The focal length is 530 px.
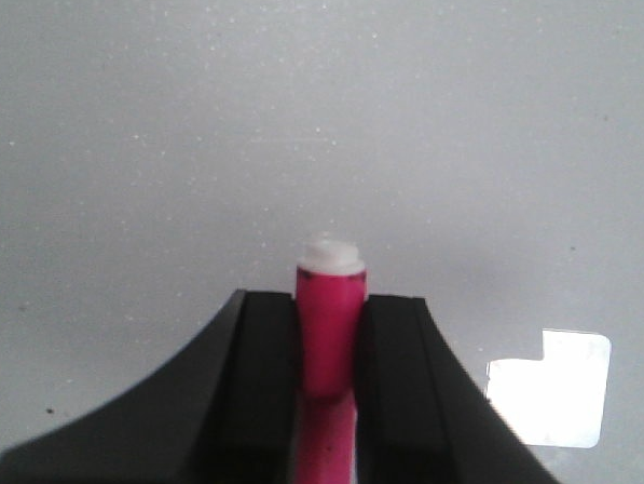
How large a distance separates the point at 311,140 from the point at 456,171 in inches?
1.39

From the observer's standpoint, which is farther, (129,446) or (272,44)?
(272,44)

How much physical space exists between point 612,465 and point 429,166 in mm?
86

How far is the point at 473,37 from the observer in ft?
0.394

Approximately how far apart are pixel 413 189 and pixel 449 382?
0.051 m

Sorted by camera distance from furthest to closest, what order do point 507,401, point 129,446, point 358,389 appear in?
point 507,401
point 358,389
point 129,446

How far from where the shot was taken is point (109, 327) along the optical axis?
0.131 m

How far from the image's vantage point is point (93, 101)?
0.407 ft

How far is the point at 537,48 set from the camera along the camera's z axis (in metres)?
0.120

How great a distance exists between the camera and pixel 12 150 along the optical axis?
12.6 cm

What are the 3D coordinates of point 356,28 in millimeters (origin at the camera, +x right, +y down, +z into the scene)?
(8, -49, 120)

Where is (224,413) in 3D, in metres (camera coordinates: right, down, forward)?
(-0.014, 0.025, 0.079)

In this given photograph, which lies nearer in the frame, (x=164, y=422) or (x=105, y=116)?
(x=164, y=422)

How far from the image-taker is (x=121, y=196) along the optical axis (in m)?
0.127

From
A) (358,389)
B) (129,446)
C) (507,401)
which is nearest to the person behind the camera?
(129,446)

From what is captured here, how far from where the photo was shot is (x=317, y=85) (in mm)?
122

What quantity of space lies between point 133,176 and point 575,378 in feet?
0.383

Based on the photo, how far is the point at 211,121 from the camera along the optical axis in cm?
12.4

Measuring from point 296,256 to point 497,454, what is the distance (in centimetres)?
6.7

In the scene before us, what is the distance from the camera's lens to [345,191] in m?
0.125

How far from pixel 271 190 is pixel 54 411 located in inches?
2.99

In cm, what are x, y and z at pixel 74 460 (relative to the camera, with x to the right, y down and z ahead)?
(-2.8, 2.5, 6.3)
